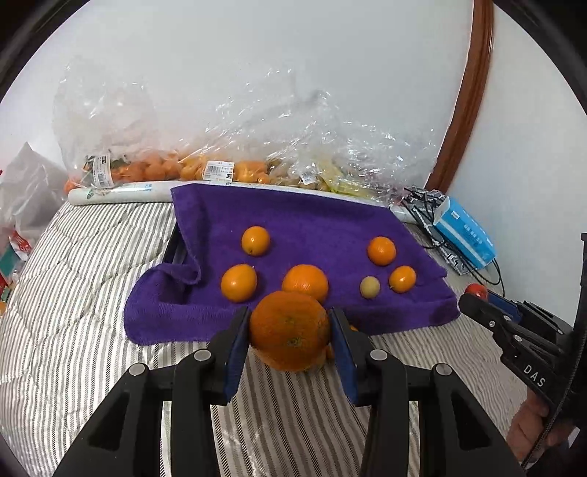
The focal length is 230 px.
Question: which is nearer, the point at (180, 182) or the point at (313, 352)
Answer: point at (313, 352)

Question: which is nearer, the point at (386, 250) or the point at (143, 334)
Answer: point at (143, 334)

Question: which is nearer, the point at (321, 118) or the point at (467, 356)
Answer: point at (467, 356)

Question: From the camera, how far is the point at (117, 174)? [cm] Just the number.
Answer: 26.7

